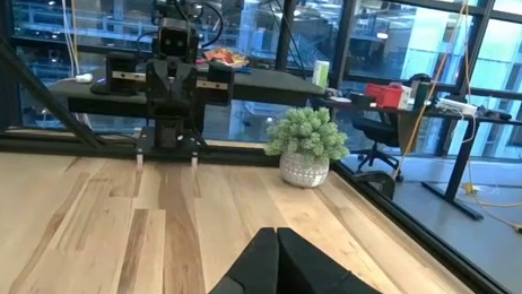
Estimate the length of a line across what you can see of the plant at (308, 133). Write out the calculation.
True span ≈ 14.1 cm
Endpoints: (268, 131), (346, 136)
Span in pixels = √((346 − 268)² + (136 − 131)²) = 78 px
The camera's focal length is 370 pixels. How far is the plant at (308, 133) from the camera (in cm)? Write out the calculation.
Distance = focal length × true span ÷ span in pixels = 370 × 14.1 ÷ 78 = 66.9 cm
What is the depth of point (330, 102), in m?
2.257
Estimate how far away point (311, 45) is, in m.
3.531
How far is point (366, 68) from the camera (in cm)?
368.6
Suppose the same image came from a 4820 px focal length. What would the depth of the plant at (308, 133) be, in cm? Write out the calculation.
Distance = focal length × true span ÷ span in pixels = 4820 × 14.1 ÷ 78 = 871.3 cm
